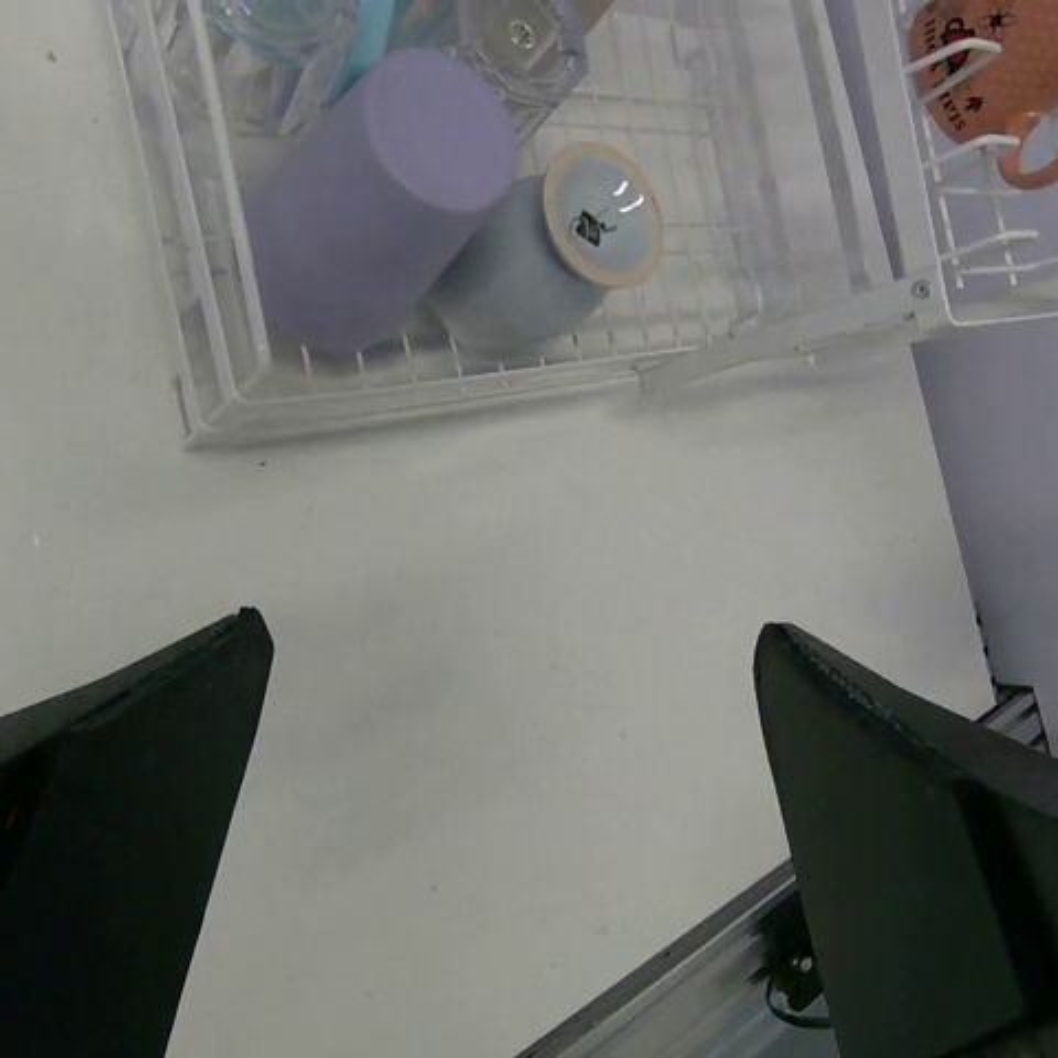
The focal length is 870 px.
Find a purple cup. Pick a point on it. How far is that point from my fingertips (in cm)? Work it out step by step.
Where the fingertips would meet: at (509, 637), depth ≈ 14.9 cm
Purple cup: at (378, 199), depth ≈ 29.9 cm
Forward = object depth - fingertip depth = 29.9 - 14.9 = 15.0 cm
Right of the fingertips ≈ -5.2 cm
Down from the fingertips ≈ -13.4 cm
Distance = sqrt(forward^2 + right^2 + down^2) = sqrt(15.0^2 + (-5.2)^2 + (-13.4)^2) = 20.8 cm
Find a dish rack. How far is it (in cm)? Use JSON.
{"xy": [823, 214], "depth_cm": 69.1}
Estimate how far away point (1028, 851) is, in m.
0.066
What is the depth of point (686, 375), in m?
0.453
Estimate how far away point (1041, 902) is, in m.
0.065
